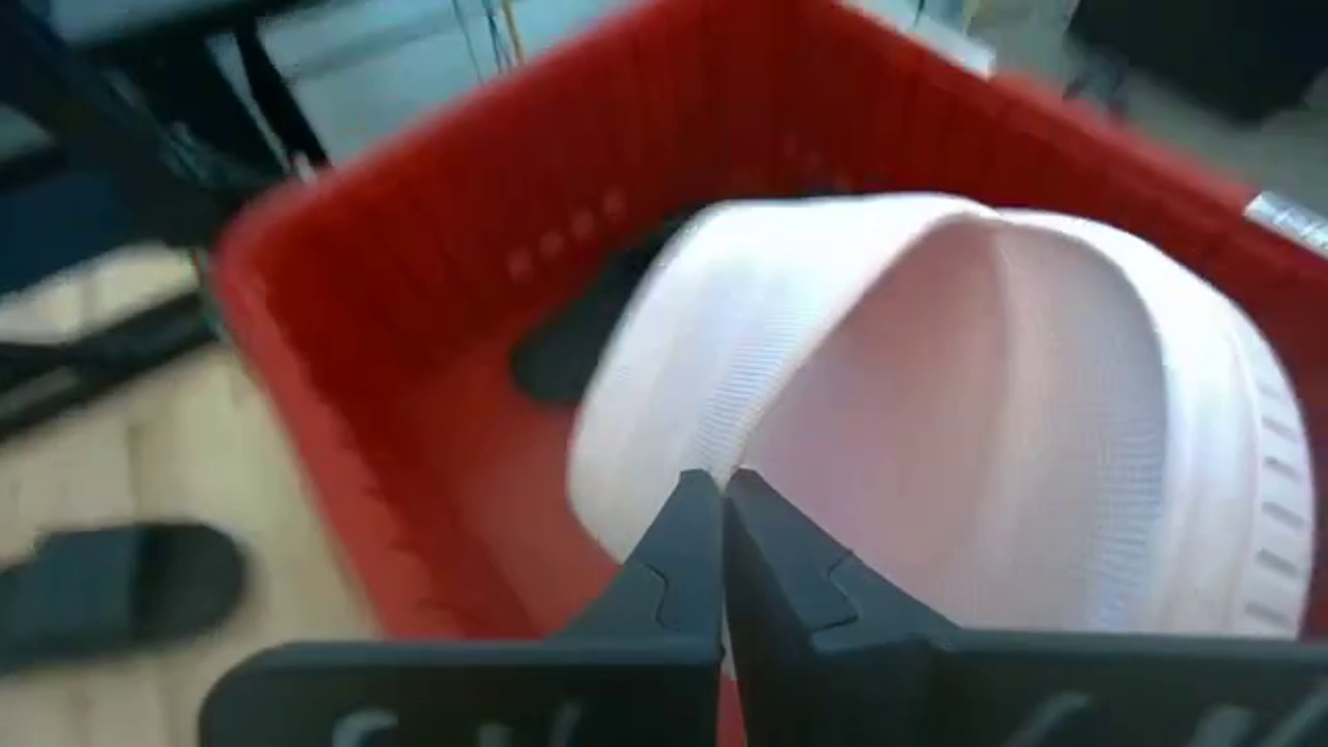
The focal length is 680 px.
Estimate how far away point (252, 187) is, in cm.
55.7
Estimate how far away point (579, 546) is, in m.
0.49
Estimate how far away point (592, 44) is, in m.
0.47
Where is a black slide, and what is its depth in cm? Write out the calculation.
Location: (117, 590)
Edges: (106, 528), (128, 653)
Size in the image = sqrt((128 - 106)^2 + (653 - 528)^2) = 127 px
True size ≈ 8.9 cm
Depth = focal length * true size / size in the image = 680 * 8.9 / 127 = 47.7 cm
